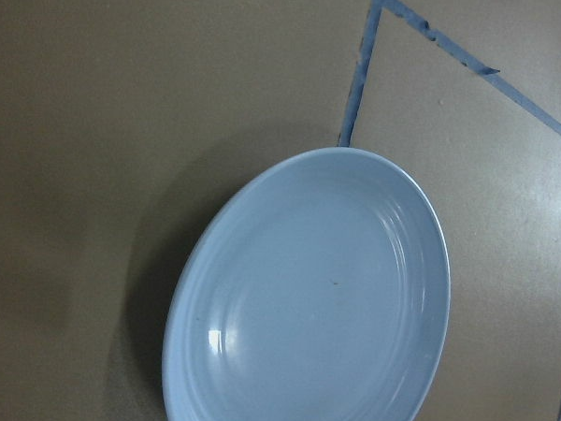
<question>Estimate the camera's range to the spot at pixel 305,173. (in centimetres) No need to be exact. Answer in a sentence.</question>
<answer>The distance from the camera to the spot at pixel 305,173 is 23 cm.</answer>
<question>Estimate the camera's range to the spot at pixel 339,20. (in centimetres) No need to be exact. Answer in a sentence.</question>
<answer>The distance from the camera to the spot at pixel 339,20 is 25 cm.</answer>
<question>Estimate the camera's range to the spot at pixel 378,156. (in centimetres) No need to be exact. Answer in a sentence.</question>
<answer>The distance from the camera to the spot at pixel 378,156 is 25 cm.</answer>
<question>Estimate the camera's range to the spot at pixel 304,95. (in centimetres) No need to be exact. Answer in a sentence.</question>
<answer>The distance from the camera to the spot at pixel 304,95 is 25 cm.</answer>
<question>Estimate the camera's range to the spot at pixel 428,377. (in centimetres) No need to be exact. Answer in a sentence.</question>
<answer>The distance from the camera to the spot at pixel 428,377 is 29 cm.</answer>
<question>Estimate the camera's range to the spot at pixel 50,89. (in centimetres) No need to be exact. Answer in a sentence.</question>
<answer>The distance from the camera to the spot at pixel 50,89 is 17 cm.</answer>
